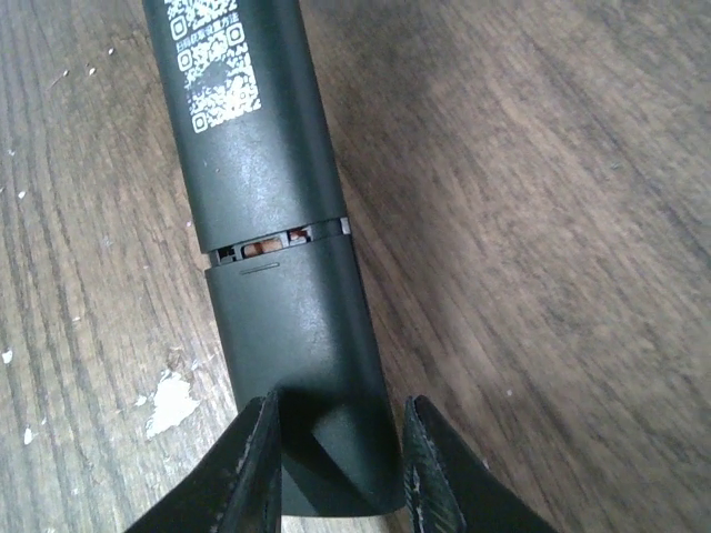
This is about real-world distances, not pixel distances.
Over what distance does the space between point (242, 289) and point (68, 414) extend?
4.09 inches

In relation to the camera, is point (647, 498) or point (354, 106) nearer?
point (647, 498)

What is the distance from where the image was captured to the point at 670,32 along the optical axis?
0.115 metres

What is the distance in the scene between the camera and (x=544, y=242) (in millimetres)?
111

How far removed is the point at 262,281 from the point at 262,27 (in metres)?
0.048

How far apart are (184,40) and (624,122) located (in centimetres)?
10.8

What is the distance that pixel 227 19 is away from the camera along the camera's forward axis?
81 mm

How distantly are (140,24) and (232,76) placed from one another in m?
0.145

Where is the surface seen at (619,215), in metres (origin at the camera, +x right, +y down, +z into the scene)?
(0.066, -0.013, 0.107)

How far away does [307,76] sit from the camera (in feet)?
0.279

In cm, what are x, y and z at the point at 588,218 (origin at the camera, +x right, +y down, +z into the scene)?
(5.9, -1.2, 10.9)

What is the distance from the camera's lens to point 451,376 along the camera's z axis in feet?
0.358

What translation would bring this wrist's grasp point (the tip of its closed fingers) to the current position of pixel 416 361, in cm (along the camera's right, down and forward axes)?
(1.5, -1.0, 1.8)

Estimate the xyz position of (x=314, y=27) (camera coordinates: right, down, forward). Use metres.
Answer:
(-0.014, -0.086, 0.155)

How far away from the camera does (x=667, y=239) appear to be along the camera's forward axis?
0.102 metres

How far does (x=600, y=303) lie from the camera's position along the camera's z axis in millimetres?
103

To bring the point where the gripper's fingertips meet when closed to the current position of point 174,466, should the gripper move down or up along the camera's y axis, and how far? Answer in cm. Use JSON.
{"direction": "down", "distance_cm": 2.5}

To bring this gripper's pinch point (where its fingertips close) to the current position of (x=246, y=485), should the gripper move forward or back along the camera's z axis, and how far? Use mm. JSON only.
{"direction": "back", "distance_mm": 36}

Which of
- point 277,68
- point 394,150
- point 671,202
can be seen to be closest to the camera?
point 277,68

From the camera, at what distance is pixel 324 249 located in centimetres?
8.4

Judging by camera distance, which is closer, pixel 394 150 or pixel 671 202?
pixel 671 202

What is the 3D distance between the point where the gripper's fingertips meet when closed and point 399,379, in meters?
0.021

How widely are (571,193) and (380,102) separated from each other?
6.4 centimetres

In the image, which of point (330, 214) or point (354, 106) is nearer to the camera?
point (330, 214)

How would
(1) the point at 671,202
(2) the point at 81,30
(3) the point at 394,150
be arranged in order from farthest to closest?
(2) the point at 81,30 → (3) the point at 394,150 → (1) the point at 671,202

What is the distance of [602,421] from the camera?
97 mm

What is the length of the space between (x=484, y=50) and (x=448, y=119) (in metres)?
0.025
